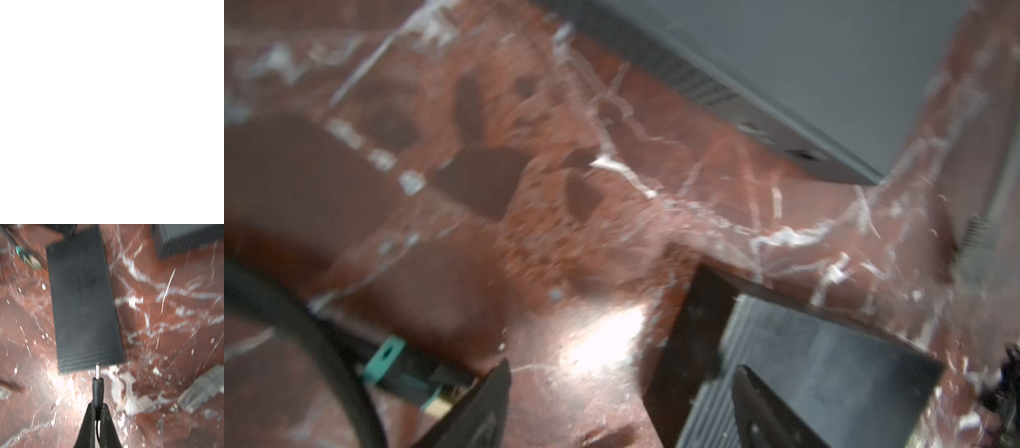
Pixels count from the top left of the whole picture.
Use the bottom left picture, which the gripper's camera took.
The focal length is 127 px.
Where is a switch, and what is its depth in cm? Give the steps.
Location: (84, 305)
Edges: (70, 236), (92, 369)
Size in pixels = sqrt((92 - 70)^2 + (369 - 236)^2) = 135 px
Physical size: about 13.5 cm
Distance = focal length * physical size / size in pixels = 127 * 13.5 / 135 = 12.7 cm
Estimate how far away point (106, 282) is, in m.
0.122
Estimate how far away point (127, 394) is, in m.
0.129
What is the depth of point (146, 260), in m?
0.140
